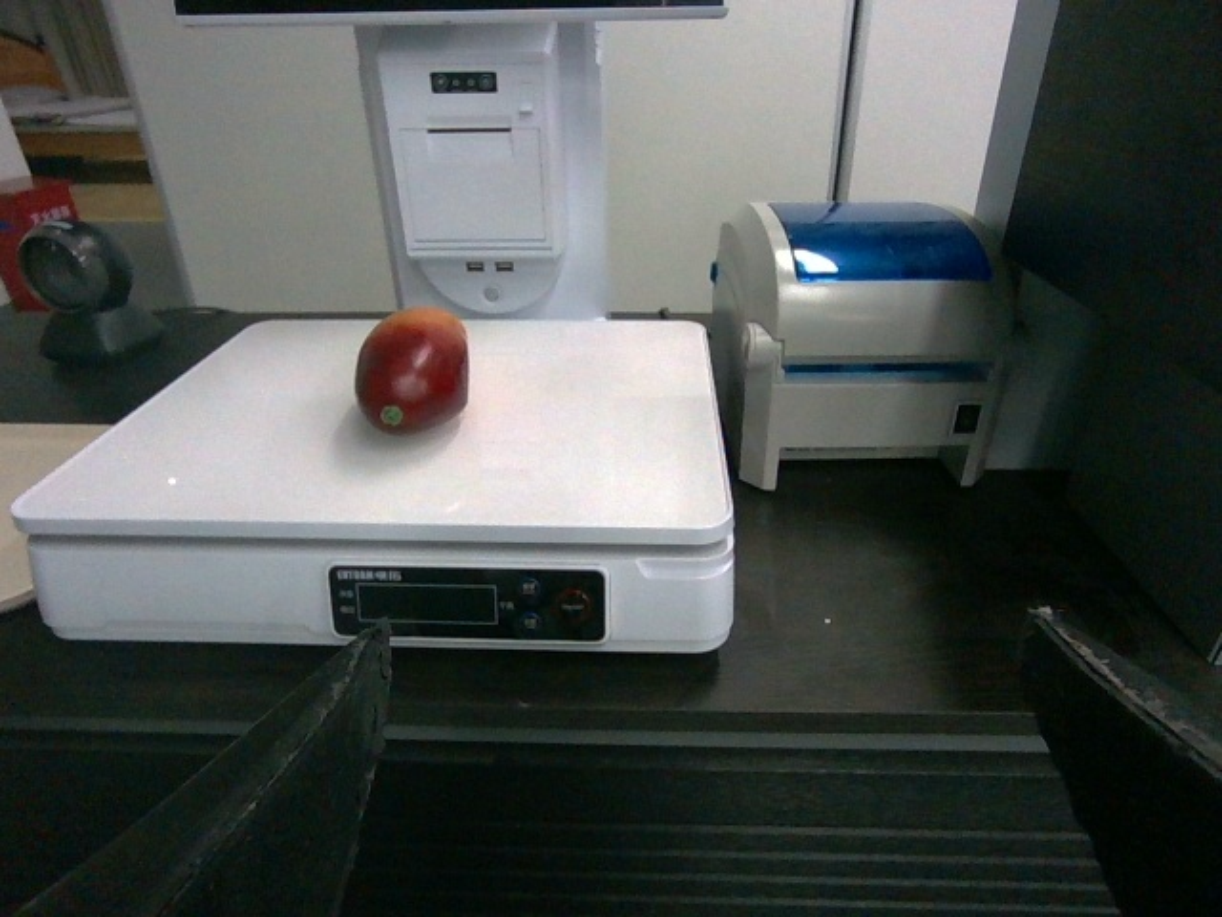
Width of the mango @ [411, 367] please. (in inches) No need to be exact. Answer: 2 inches
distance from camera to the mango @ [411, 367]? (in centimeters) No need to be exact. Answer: 40 centimeters
